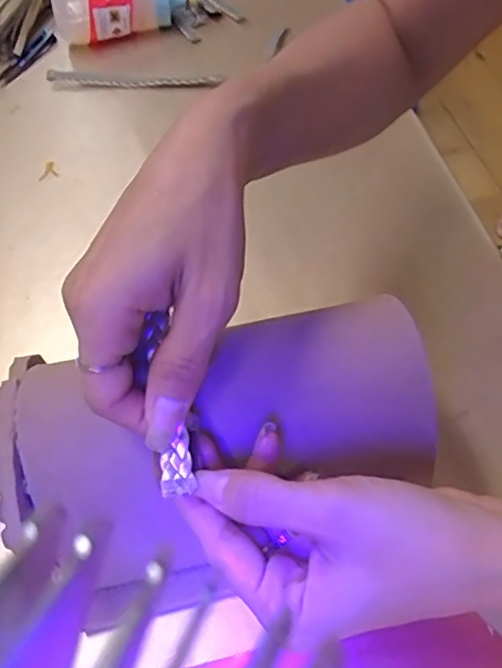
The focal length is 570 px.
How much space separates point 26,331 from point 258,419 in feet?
0.862

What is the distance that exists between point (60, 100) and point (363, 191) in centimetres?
34.0

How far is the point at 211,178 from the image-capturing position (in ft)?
0.722

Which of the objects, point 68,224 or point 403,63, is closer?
point 403,63

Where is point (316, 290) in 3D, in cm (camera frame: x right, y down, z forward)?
(4.9, -3.2, 44.0)

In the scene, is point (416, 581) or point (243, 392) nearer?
point (416, 581)

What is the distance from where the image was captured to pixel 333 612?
19.6 centimetres

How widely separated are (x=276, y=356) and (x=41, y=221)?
1.085ft

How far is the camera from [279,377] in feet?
0.856

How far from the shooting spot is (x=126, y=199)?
0.748ft

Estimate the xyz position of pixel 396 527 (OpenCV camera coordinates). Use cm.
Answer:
(5.0, 6.6, 19.4)

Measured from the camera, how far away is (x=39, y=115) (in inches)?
23.51

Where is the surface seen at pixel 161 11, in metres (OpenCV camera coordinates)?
(-0.099, -0.350, 0.647)

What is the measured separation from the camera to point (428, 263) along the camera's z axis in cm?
45.6

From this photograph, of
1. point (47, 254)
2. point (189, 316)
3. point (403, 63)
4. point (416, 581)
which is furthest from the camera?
point (47, 254)

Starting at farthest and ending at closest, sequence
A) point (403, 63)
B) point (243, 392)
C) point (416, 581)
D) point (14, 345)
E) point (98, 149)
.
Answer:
point (98, 149) > point (14, 345) > point (403, 63) > point (243, 392) > point (416, 581)

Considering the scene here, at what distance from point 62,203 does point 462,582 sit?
456 mm

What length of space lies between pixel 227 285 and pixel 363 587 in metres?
0.118

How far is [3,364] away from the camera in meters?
0.434

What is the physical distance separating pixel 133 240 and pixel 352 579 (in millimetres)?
145

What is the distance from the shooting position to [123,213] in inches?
8.79

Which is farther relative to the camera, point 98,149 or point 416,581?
point 98,149

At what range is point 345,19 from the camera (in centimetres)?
34.7
